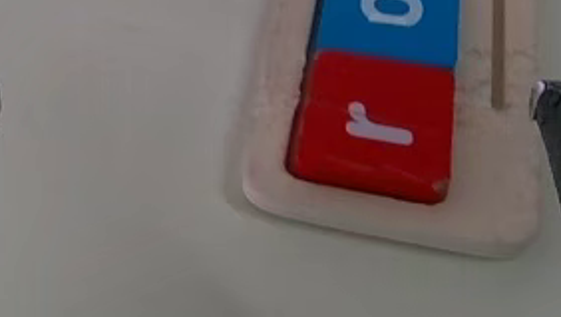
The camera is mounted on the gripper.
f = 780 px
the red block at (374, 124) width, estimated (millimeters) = 31
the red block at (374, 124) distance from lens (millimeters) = 160
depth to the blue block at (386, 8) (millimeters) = 178
